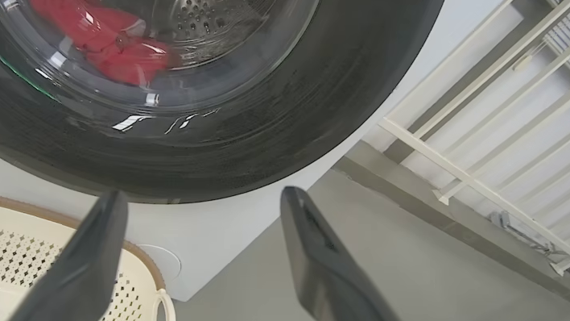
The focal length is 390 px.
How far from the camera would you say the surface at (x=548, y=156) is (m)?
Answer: 1.993 m
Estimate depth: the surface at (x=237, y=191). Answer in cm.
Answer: 43.0 cm
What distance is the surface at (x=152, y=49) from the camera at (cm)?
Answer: 43.2 cm
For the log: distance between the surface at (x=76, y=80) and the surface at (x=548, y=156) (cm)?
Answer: 214.8 cm
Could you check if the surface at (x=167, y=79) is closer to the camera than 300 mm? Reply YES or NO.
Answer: NO
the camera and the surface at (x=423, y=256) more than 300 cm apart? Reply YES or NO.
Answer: NO
